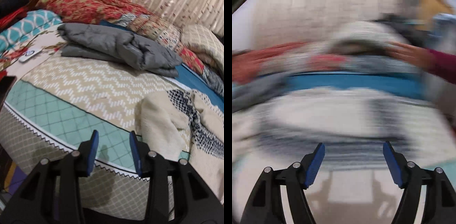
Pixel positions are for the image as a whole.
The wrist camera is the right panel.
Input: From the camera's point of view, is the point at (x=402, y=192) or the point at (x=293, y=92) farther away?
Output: the point at (x=293, y=92)
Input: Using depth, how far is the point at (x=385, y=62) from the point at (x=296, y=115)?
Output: Roughly 62.7 centimetres.
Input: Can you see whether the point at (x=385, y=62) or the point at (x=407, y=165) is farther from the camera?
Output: the point at (x=385, y=62)
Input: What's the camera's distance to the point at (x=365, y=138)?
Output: It's about 23.8 centimetres away.
